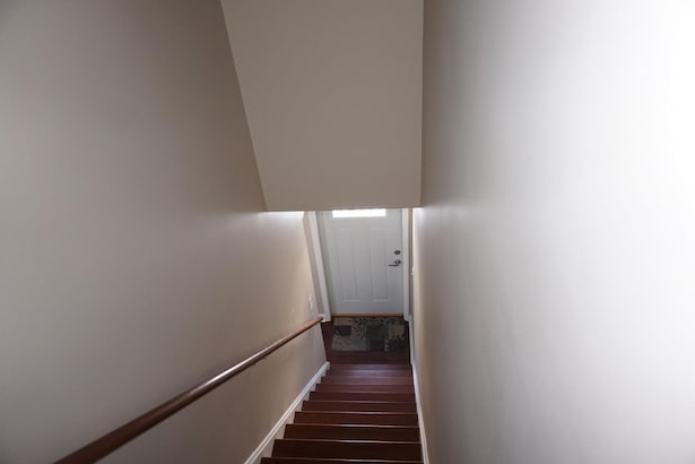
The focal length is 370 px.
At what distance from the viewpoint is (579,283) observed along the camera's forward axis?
0.38 meters

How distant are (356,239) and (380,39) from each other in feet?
8.93

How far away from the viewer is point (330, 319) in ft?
16.9

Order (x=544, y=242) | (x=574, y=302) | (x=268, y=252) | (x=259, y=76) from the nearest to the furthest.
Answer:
1. (x=574, y=302)
2. (x=544, y=242)
3. (x=259, y=76)
4. (x=268, y=252)

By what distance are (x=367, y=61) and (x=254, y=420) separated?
2.18 meters

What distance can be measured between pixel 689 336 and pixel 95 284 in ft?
4.05

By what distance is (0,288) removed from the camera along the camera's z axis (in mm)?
793

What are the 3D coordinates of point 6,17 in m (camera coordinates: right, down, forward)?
(-0.76, -0.48, 0.83)

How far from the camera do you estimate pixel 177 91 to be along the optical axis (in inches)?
58.4

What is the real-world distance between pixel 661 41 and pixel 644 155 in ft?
0.26

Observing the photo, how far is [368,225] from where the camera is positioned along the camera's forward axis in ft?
14.4

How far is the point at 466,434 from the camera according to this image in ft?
3.47

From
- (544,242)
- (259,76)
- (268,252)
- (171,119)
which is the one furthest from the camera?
(268,252)

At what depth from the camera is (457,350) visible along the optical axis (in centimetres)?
115

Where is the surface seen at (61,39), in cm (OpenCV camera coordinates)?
(-73, -49, 96)

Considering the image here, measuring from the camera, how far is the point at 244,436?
6.59 ft

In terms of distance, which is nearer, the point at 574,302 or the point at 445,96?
the point at 574,302

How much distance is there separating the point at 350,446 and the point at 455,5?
2586 millimetres

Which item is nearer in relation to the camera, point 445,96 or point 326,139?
point 445,96

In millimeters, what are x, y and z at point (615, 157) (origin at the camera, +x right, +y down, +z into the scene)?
(232, -64, 316)

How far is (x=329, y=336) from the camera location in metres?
4.96

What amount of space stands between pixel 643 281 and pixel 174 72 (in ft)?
5.34

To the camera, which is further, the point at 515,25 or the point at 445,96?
the point at 445,96
